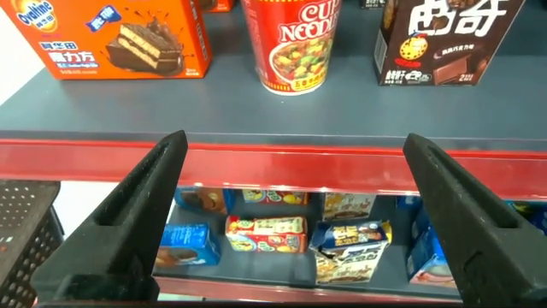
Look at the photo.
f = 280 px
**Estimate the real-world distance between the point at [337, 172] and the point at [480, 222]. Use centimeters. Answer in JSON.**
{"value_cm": 15.2}

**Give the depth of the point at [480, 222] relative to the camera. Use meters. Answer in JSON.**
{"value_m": 0.078}

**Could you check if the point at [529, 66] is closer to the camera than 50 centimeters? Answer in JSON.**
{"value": true}

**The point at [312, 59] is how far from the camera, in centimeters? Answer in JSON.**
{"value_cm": 23.4}

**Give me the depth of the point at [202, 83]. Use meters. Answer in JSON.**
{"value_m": 0.284}

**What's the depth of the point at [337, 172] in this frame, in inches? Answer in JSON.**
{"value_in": 9.0}

